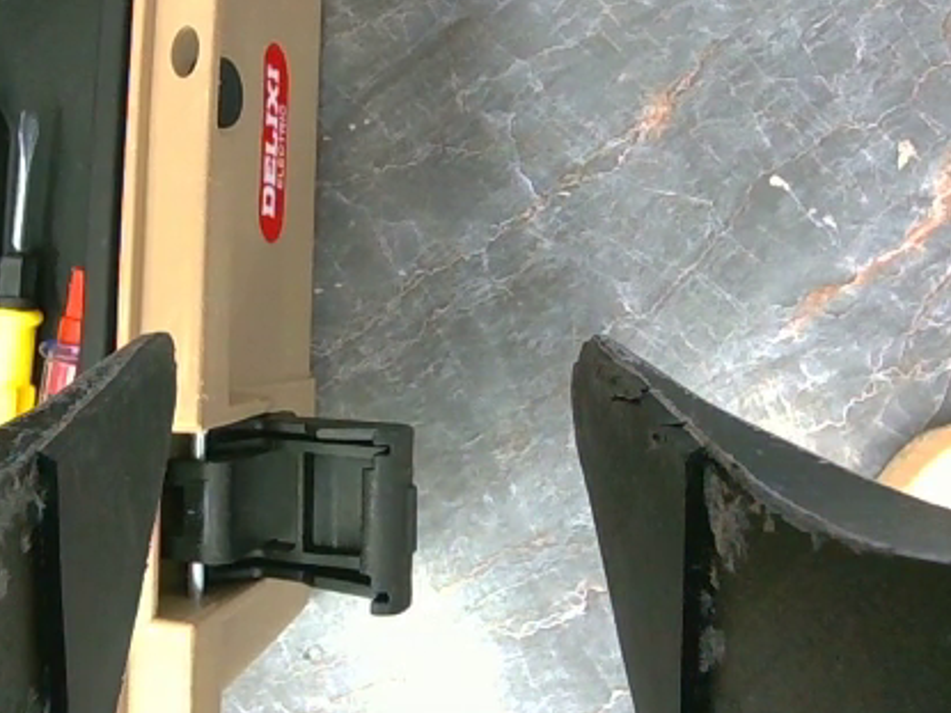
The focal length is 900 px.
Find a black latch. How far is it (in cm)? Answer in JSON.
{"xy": [308, 500], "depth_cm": 27.7}
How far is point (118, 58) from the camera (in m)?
0.256
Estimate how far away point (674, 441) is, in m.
0.099
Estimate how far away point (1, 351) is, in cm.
29.7
